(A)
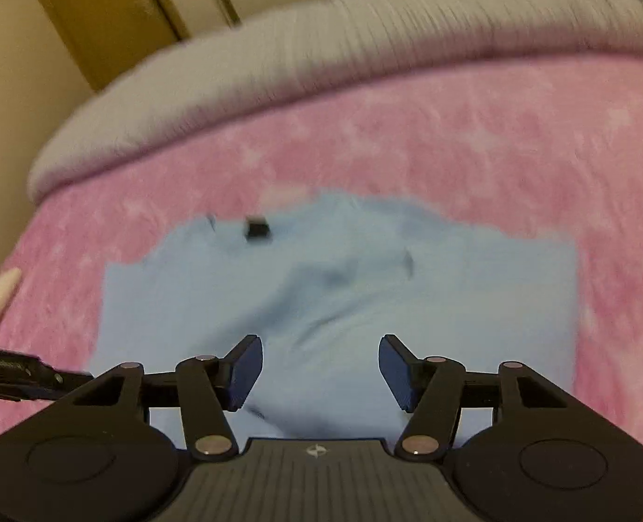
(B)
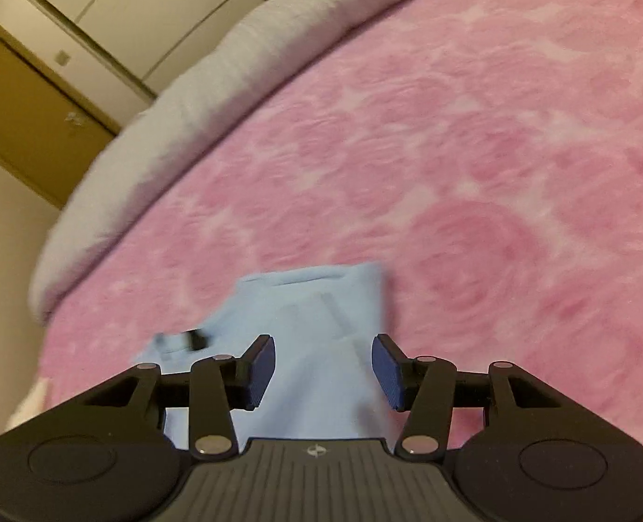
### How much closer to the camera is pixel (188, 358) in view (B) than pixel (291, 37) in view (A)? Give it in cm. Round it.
25 cm

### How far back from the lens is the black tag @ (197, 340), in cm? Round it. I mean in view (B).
About 37 cm

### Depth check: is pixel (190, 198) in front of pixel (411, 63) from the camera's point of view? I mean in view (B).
No

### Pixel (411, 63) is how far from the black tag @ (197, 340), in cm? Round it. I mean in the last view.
About 48 cm

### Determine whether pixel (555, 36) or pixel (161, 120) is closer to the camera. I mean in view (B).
Pixel (555, 36)

